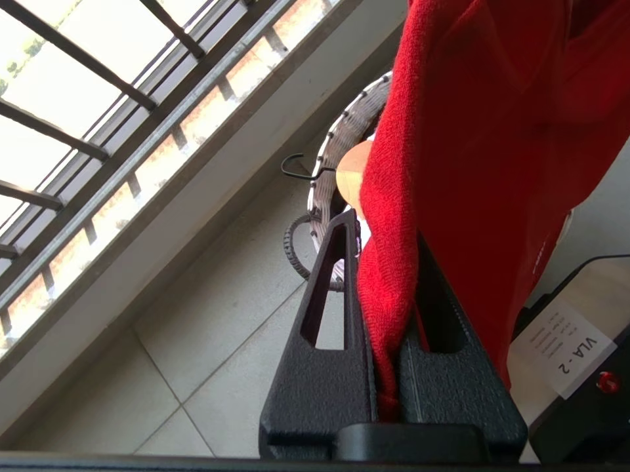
Query: Estimate the camera's range to the label at pixel column 574, row 351.
A) 55.9 centimeters B) 12.8 centimeters C) 26.7 centimeters
Result: A) 55.9 centimeters
Query: Tell me how far into the scene the surface at column 568, row 282 sits, measured from the camera.
A) 121.5 centimeters B) 58.3 centimeters C) 28.0 centimeters
Result: B) 58.3 centimeters
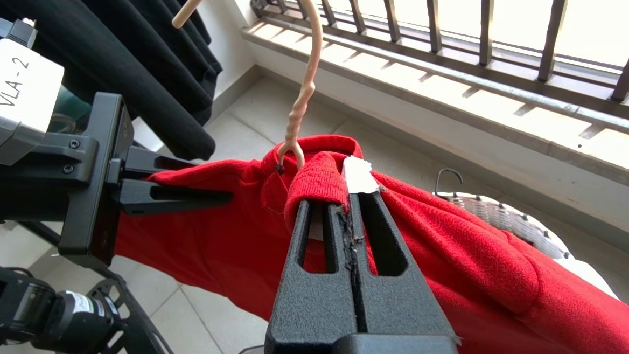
Query: Estimate the camera's range to the surface at column 284, row 173.
A) 35.2 centimeters B) 5.3 centimeters C) 9.9 centimeters D) 18.7 centimeters
Result: D) 18.7 centimeters
Query: Tell me how far into the scene the surface at column 110, row 17 sits, measured from the camera.
A) 37.4 centimeters B) 54.8 centimeters
Result: B) 54.8 centimeters
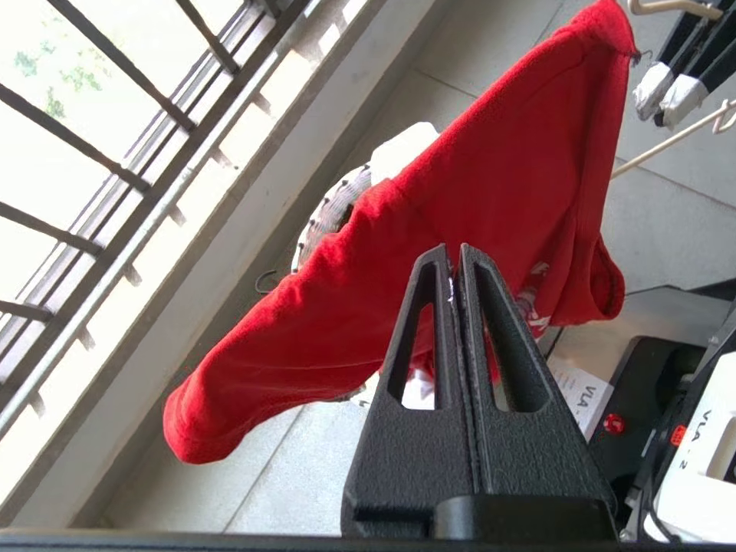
Query: Estimate the camera's range to the surface at column 376, row 125.
A) 76.9 centimeters B) 179.6 centimeters C) 274.4 centimeters D) 117.5 centimeters
Result: D) 117.5 centimeters
Query: Tell me how far into the scene the surface at column 716, row 495 sits, measured from the camera.
A) 34.8 centimeters B) 22.7 centimeters
Result: A) 34.8 centimeters
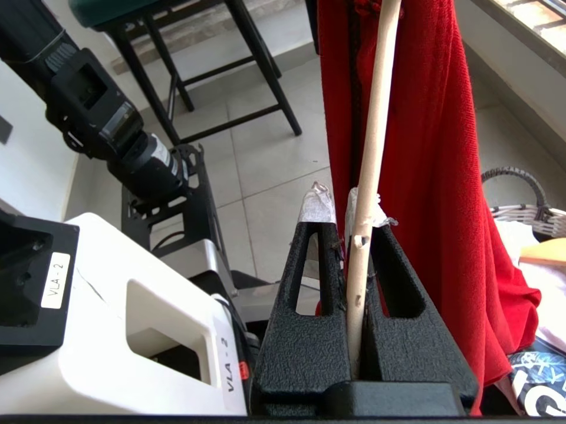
Query: Estimate the camera's range to the surface at column 236, row 144.
A) 140.4 centimeters B) 202.3 centimeters
Result: A) 140.4 centimeters
Query: Tell me how far into the scene the surface at column 282, row 39 sits, measured from the camera.
A) 68.0 centimeters B) 31.0 centimeters C) 149.4 centimeters D) 328.1 centimeters
Result: C) 149.4 centimeters
